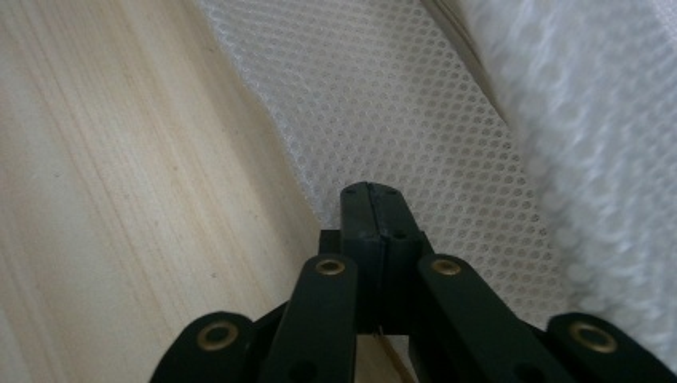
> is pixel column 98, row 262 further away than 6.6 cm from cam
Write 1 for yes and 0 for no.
1
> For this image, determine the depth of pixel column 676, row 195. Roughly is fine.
11 cm
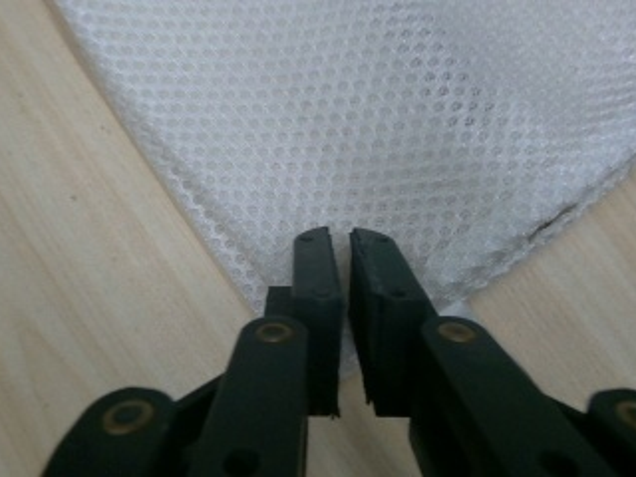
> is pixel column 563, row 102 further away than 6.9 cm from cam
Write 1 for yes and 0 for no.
1
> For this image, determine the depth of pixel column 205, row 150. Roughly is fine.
12 cm
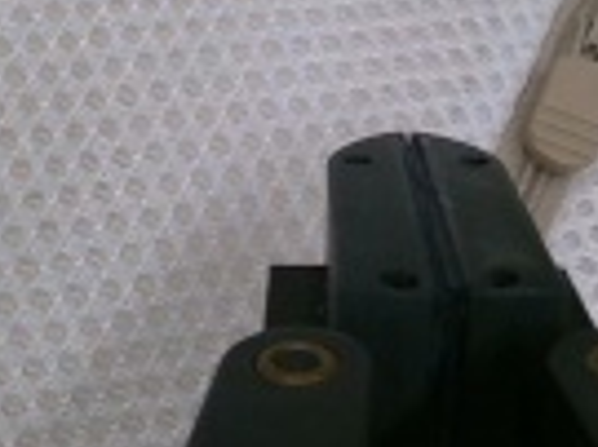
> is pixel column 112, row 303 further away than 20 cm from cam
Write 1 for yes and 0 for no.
0
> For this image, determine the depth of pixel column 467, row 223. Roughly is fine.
9 cm
